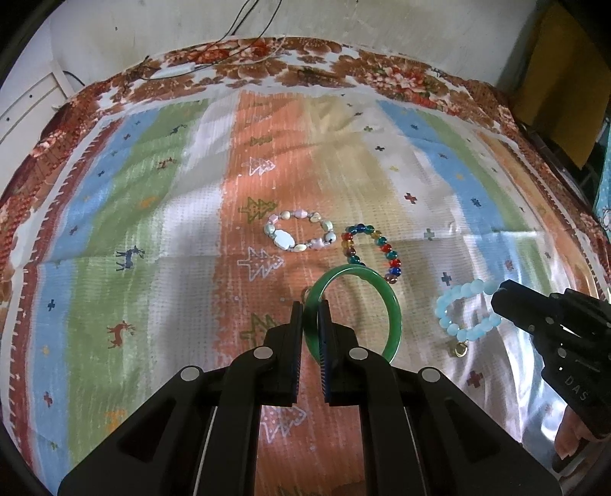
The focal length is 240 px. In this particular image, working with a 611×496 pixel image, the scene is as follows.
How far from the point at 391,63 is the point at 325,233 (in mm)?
788

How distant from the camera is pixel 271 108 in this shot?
0.369m

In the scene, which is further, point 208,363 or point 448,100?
point 448,100

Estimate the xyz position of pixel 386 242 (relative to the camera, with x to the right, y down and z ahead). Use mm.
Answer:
(79, -9, 235)

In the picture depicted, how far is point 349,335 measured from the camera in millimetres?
93

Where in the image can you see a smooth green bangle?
(393, 305)

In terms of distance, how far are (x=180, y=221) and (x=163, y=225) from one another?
0.068 ft

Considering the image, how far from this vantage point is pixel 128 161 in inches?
10.64

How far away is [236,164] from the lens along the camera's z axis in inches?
10.96

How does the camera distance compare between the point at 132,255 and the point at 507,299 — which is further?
the point at 132,255

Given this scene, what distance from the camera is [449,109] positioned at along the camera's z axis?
0.556 m

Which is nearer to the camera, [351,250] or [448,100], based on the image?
[351,250]

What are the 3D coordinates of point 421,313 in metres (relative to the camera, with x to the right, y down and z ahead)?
(0.107, 0.058, 0.201)

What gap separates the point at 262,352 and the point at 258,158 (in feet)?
0.882

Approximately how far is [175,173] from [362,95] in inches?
18.16

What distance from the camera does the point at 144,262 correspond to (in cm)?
19.1

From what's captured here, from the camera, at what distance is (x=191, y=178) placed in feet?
0.852

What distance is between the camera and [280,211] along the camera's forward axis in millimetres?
246
